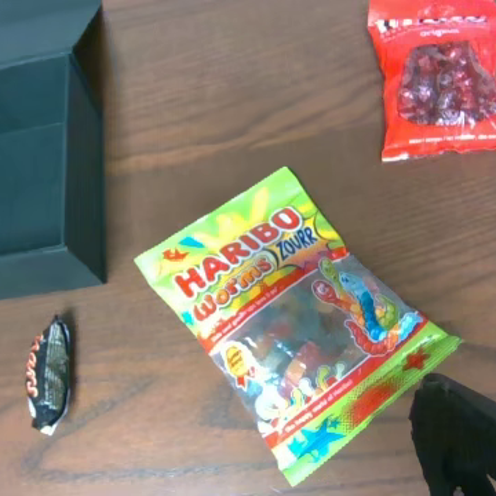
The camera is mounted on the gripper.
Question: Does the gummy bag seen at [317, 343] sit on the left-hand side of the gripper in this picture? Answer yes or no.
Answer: No

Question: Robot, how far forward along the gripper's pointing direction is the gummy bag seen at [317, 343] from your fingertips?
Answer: 6.6in

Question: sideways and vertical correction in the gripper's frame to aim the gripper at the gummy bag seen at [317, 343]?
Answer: 3.2in to the right, 4.3in down

